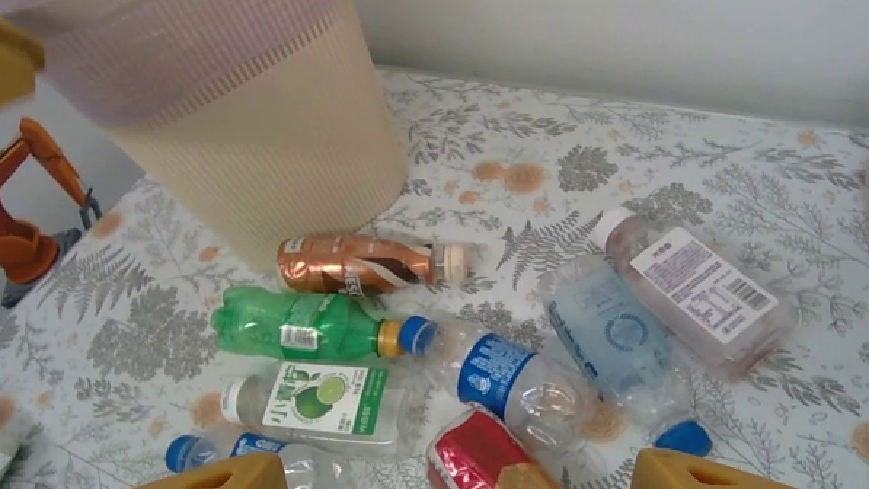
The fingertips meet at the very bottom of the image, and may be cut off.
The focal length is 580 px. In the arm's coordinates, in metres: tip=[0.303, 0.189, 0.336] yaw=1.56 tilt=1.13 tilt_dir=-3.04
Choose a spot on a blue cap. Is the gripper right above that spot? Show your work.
Blue cap: pixel (412, 334)
Spot straight below the gripper: below the image
Error right in the image: about -0.103 m
Error up in the image: about 0.206 m
Image right, in the arm's axes = (cos(yaw), sin(yaw)) = (cos(1.56), sin(1.56)) = (0.011, 1.000)
Image up, in the arm's axes = (-sin(yaw), cos(yaw)) = (-1.000, 0.011)
Move = error right * image right + error up * image up = -0.103 * (0.011, 1.000) + 0.206 * (-1.000, 0.011) = (-0.207, -0.101) m
Goal = tip + move = (0.303, 0.189) + (-0.207, -0.101) = (0.096, 0.088) m
Distance to move = sqrt((-0.207)^2 + (-0.101)^2) = 0.230 m
Lined up (within 0.02 m)? 0.230 >= 0.02, so no
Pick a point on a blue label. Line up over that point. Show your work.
Blue label: pixel (492, 371)
Spot straight below the gripper: below the image
Error right in the image: about -0.038 m
Error up in the image: about 0.156 m
Image right, in the arm's axes = (cos(yaw), sin(yaw)) = (cos(1.56), sin(1.56)) = (0.011, 1.000)
Image up, in the arm's axes = (-sin(yaw), cos(yaw)) = (-1.000, 0.011)
Move = error right * image right + error up * image up = -0.038 * (0.011, 1.000) + 0.156 * (-1.000, 0.011) = (-0.156, -0.036) m
Goal = tip + move = (0.303, 0.189) + (-0.156, -0.036) = (0.147, 0.153) m
Distance to move = sqrt((-0.156)^2 + (-0.036)^2) = 0.160 m
Already lined up (within 0.02 m)? 0.160 >= 0.02, so no
